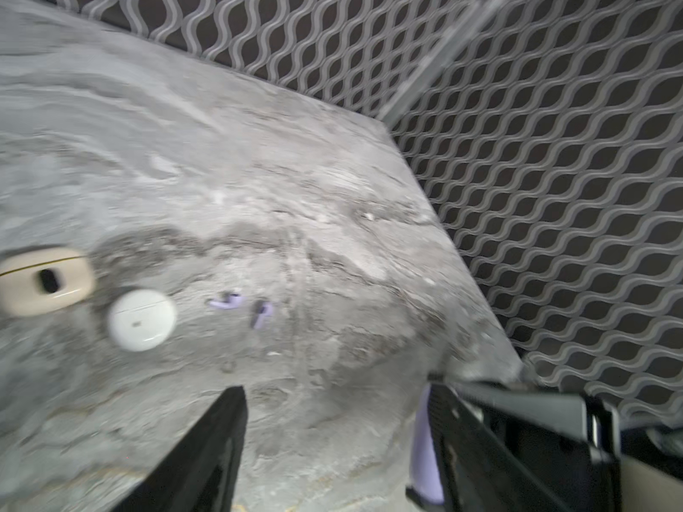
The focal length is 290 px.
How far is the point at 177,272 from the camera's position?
0.971ft

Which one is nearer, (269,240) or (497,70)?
(269,240)

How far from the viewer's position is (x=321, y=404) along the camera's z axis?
13.04 inches

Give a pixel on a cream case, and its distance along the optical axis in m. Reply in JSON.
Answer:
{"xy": [43, 280], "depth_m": 0.212}

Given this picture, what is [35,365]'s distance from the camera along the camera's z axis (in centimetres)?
20.8

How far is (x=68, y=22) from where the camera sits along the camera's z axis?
34.2cm

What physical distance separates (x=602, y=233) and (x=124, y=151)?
0.832 meters

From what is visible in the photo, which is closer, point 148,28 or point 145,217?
point 145,217

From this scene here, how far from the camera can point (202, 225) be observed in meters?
0.336

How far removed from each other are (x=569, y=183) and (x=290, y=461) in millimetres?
718

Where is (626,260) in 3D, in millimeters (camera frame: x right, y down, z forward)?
(566, 8, 571)

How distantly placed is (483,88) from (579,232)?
0.397m

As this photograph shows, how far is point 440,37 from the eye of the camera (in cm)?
72.7

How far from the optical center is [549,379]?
0.691 meters

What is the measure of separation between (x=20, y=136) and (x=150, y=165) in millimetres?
103

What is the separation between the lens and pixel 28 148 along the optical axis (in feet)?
0.854

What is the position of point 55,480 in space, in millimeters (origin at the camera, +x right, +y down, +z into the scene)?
(-186, 136, 193)

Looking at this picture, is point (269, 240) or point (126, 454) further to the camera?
point (269, 240)
